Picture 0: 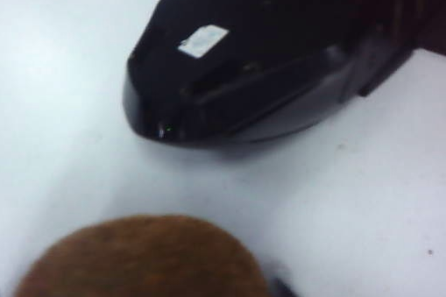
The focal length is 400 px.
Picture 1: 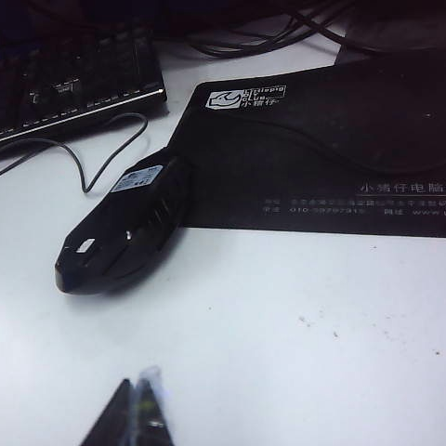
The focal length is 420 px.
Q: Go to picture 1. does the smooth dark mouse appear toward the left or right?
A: left
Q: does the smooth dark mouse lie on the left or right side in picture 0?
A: right
